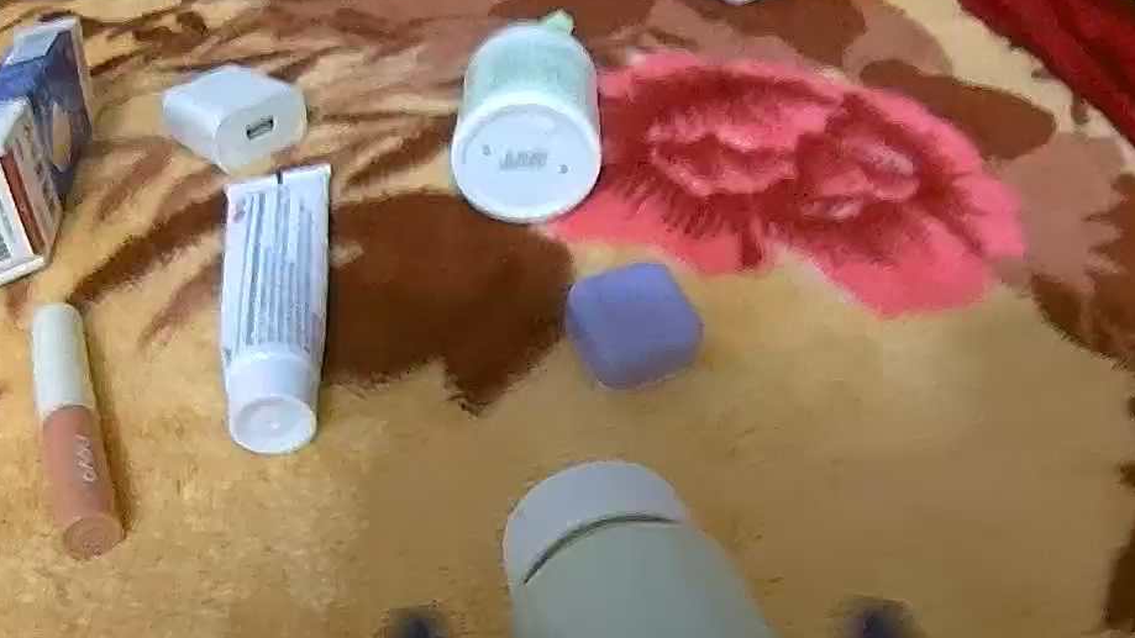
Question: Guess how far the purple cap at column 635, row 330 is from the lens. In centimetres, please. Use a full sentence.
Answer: In camera coordinates, the purple cap at column 635, row 330 has a depth of 20 cm.

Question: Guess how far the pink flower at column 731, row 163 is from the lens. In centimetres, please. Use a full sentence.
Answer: In camera coordinates, the pink flower at column 731, row 163 has a depth of 27 cm.

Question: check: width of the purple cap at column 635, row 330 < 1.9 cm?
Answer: No

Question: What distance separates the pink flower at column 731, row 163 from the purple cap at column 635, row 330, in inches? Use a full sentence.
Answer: The vector from the pink flower at column 731, row 163 to the purple cap at column 635, row 330 has a length of 4 in.

